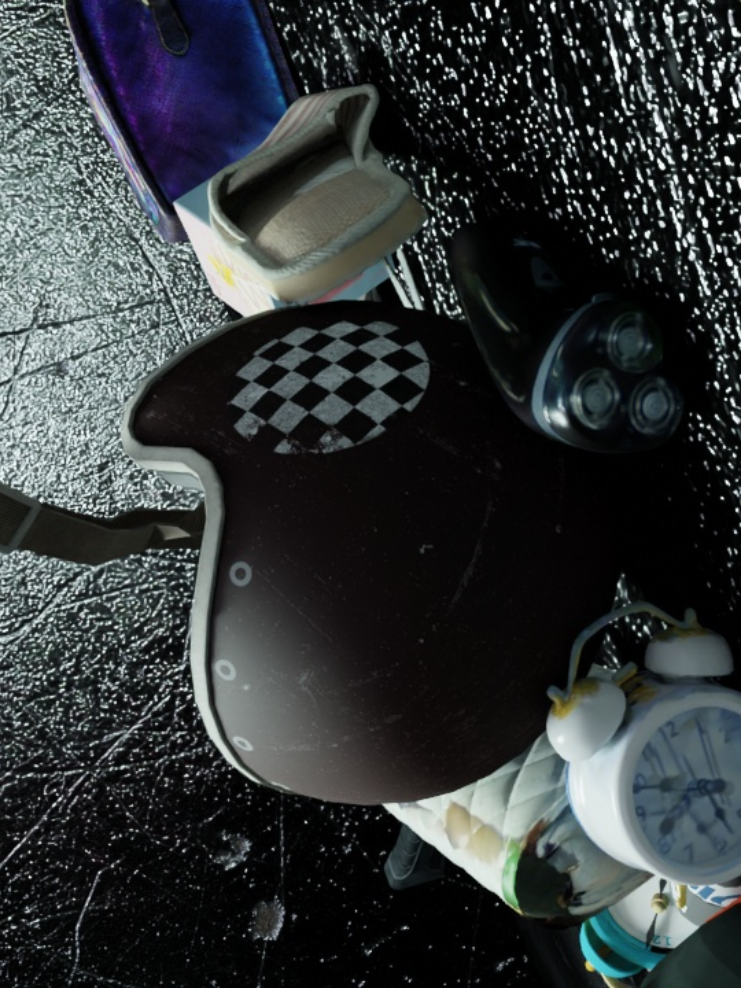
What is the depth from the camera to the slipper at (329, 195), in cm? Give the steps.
Edge pixels: (222, 252), (380, 154)
Physical size across the view ≈ 9.7 cm
Apparent size = √((380 − 222)² + (252 − 154)²) = 186 px
Focal length ≈ 1260 px
Depth = focal length × physical size / apparent size = 1260 × 9.7 / 186 = 65.7 cm
